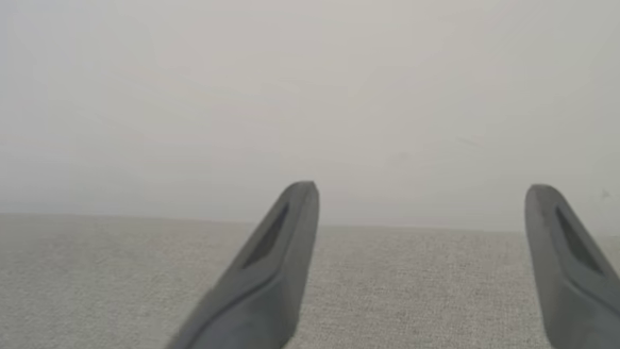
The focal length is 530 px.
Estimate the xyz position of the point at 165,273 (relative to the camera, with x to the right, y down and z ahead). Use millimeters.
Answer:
(-109, 75, 444)

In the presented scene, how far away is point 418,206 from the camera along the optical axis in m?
0.595

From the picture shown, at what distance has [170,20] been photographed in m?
0.574

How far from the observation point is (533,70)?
0.491m

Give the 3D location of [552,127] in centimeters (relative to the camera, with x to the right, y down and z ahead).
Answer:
(25.1, -4.7, 51.2)

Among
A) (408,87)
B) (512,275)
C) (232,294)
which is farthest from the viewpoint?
(408,87)

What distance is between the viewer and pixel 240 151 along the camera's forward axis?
626mm

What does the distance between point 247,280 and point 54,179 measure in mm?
691

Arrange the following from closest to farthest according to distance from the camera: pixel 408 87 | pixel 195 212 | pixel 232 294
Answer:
pixel 232 294
pixel 408 87
pixel 195 212

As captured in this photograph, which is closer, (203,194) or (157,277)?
(157,277)

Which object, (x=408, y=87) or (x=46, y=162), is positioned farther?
(x=46, y=162)

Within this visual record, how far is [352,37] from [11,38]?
0.388m

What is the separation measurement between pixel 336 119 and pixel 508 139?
187 mm

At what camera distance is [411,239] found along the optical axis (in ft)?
1.399

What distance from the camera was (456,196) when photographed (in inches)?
22.69

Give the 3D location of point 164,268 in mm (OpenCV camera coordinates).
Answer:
(-112, 72, 454)

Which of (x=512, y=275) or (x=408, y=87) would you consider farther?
(x=408, y=87)

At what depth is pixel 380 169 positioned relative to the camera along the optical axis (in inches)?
23.17

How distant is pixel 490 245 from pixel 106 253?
320 millimetres

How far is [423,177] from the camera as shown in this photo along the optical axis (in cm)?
57.7

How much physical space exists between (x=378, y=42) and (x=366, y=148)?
0.122m

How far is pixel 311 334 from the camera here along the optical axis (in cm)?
34.9

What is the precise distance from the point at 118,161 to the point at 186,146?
9.2cm
